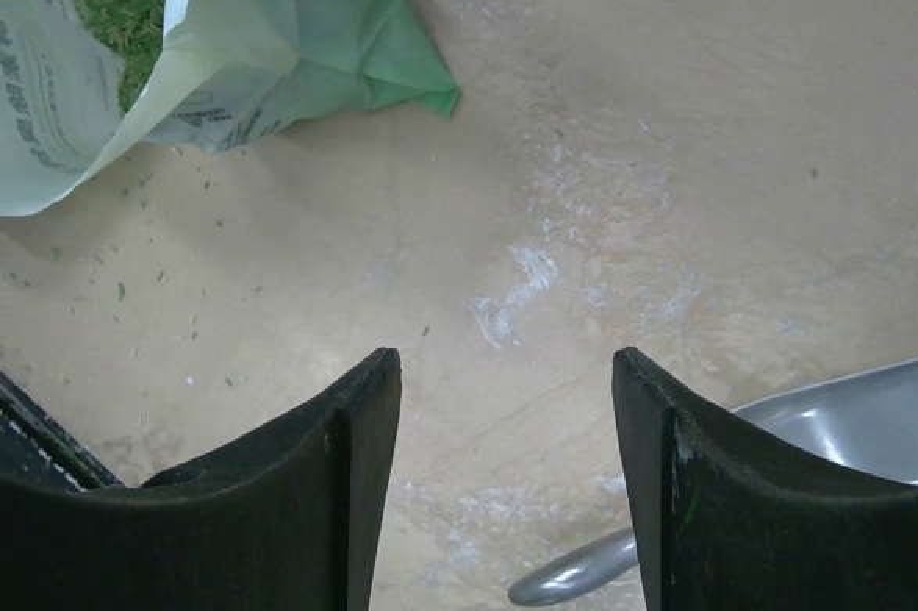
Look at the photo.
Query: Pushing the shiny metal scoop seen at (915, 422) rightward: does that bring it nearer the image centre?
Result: No.
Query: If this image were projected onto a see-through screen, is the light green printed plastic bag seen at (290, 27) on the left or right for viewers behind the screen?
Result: Right.
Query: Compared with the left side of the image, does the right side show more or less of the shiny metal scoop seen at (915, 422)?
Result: More.
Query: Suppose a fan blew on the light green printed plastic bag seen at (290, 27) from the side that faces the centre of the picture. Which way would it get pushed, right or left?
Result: Left.
